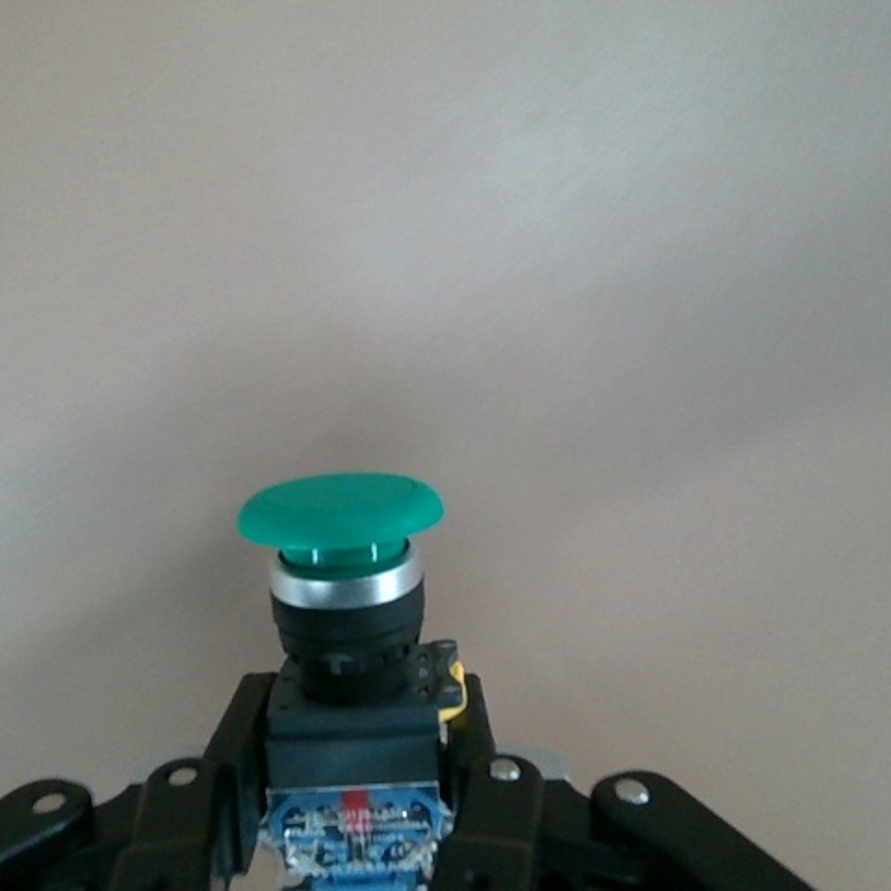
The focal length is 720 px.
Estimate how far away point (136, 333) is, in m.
0.281
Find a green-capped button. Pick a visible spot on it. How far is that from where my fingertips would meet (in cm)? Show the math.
Where the fingertips would meet: pixel (360, 709), depth ≈ 16.4 cm
Green-capped button: pixel (335, 520), depth ≈ 14.1 cm
Forward = object depth - fingertip depth = 14.1 - 16.4 = -2.3 cm
Right of the fingertips ≈ -0.3 cm
Down from the fingertips ≈ -4.6 cm
Total distance = √(forward² + right² + down²) = √((-2.3)² + (-0.3)² + (-4.6)²) = 5.2 cm
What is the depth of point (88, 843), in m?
0.106
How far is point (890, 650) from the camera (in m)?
0.309
